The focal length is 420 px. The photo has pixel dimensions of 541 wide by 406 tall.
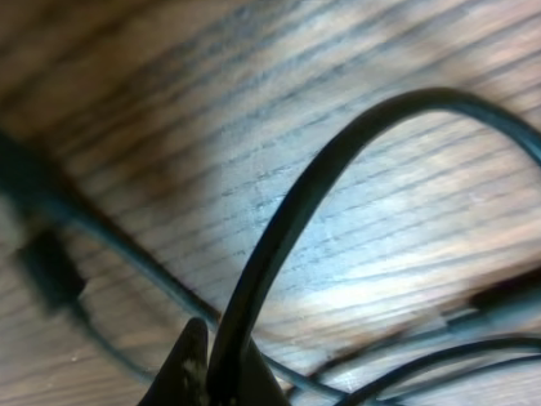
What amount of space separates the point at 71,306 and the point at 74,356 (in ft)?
0.09

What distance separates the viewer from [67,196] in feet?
0.35

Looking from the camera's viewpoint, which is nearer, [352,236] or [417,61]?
[417,61]

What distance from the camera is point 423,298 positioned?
148 mm

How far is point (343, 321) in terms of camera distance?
0.15 metres

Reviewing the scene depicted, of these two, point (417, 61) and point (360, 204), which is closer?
point (417, 61)

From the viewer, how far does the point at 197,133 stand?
0.330 ft

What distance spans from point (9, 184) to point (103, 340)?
68 millimetres

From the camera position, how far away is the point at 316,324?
15.0 cm

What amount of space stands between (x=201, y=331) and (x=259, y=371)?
0.02 metres

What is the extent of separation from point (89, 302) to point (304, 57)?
99mm

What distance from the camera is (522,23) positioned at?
96 millimetres

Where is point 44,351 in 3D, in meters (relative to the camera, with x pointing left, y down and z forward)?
(0.081, 0.053, 0.142)

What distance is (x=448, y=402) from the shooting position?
0.629ft

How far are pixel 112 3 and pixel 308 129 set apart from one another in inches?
2.06

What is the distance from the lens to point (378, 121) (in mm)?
102

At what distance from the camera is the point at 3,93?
0.287ft

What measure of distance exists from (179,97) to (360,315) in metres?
0.10

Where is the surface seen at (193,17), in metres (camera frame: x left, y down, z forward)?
(0.016, -0.039, 0.085)

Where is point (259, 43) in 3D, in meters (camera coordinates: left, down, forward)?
(0.003, -0.035, 0.090)
